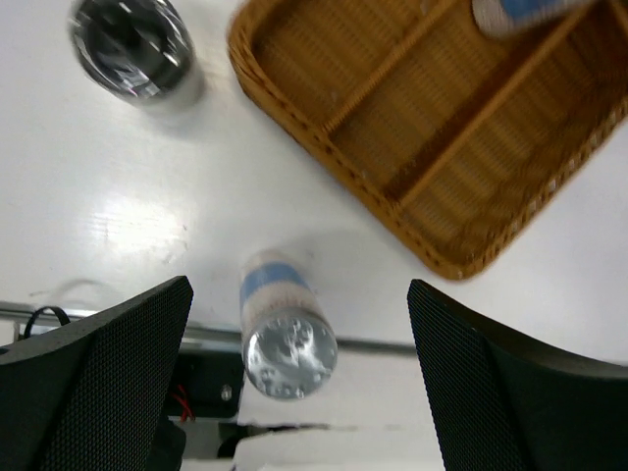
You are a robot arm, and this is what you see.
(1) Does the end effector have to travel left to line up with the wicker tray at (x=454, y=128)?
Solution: no
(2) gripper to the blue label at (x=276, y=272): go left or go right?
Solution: left
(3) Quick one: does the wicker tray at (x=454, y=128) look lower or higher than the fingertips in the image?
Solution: higher
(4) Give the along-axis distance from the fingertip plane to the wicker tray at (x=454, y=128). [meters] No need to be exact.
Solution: 0.21 meters
